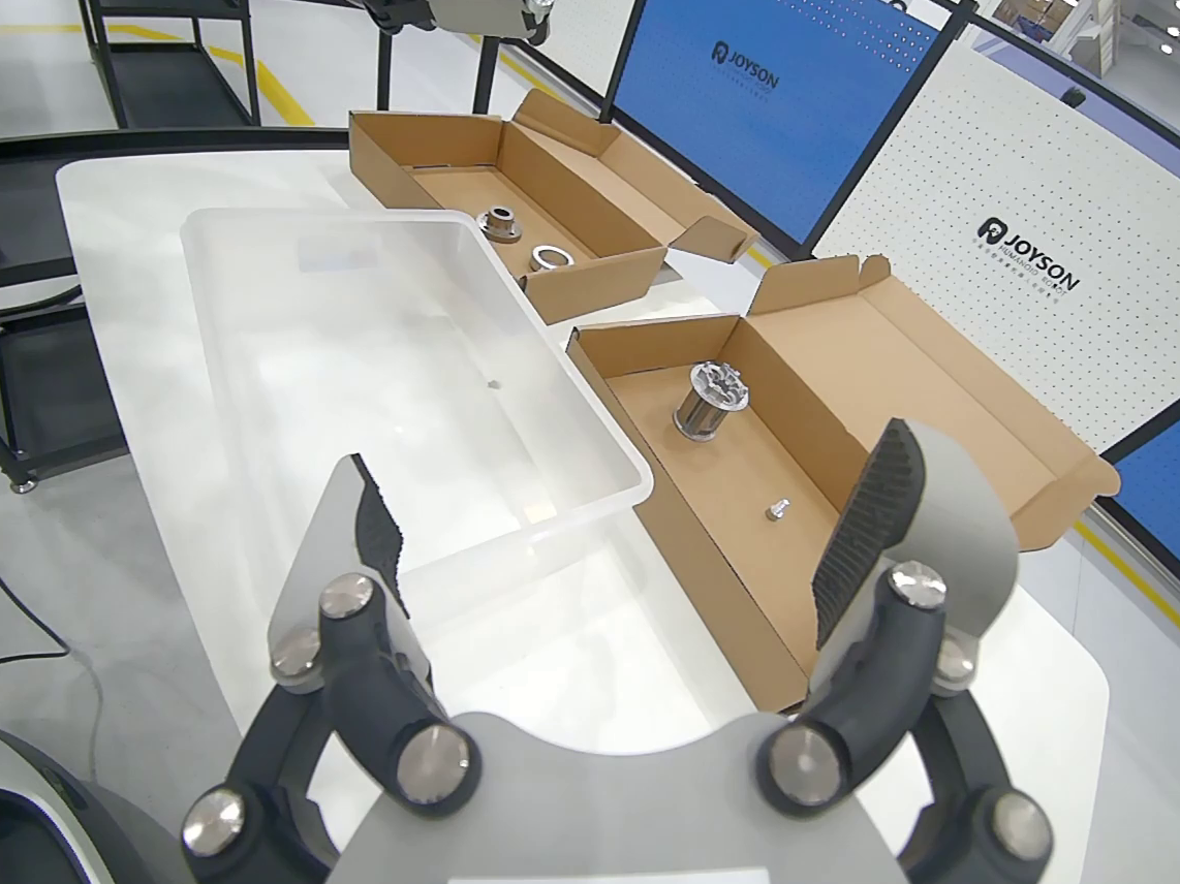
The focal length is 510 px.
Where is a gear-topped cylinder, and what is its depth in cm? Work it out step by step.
Pixel: (708, 400)
Endpoints: (676, 426), (736, 371)
Size in the image = sqrt((736 - 676)^2 + (426 - 371)^2) = 81 px
Physical size: about 7.4 cm
Depth = focal length * physical size / size in the image = 510 * 7.4 / 81 = 46.6 cm
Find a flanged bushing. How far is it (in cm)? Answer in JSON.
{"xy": [500, 222], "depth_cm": 56.3}
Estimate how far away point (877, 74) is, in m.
1.822
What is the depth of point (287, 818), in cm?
6.4
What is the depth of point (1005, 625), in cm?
47.3
